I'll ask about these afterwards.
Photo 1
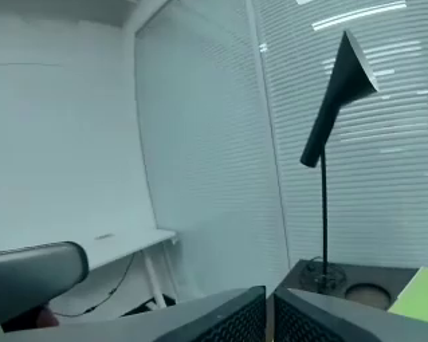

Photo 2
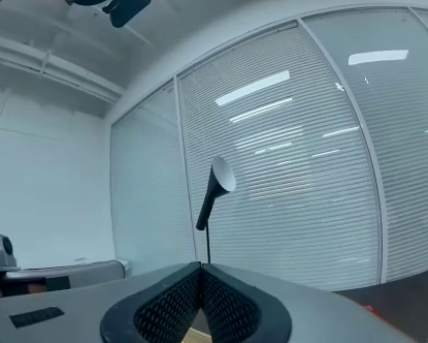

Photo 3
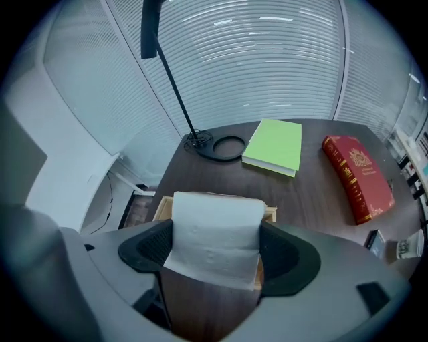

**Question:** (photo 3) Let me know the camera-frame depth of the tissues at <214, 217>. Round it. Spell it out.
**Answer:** Eight centimetres.

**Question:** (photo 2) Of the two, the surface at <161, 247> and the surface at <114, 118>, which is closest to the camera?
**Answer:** The surface at <161, 247>.

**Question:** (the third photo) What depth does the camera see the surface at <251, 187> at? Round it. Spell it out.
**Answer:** Twenty-five centimetres.

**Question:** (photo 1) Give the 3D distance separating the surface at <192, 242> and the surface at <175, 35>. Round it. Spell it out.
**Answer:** One hundred twenty-nine centimetres.

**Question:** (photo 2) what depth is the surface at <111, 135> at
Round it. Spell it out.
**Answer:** One hundred sixty-four centimetres.

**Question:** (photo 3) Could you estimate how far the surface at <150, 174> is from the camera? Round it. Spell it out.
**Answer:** One hundred twenty-one centimetres.

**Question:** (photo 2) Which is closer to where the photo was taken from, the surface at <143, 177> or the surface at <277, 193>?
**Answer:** The surface at <277, 193>.

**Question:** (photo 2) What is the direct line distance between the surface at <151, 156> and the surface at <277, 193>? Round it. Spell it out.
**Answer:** One hundred two centimetres.

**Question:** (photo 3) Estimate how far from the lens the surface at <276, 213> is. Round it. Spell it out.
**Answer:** Twenty centimetres.

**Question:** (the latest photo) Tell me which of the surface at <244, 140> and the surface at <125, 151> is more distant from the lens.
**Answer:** The surface at <125, 151>.

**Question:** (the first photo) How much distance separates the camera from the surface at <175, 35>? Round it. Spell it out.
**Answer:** One hundred seventeen centimetres.

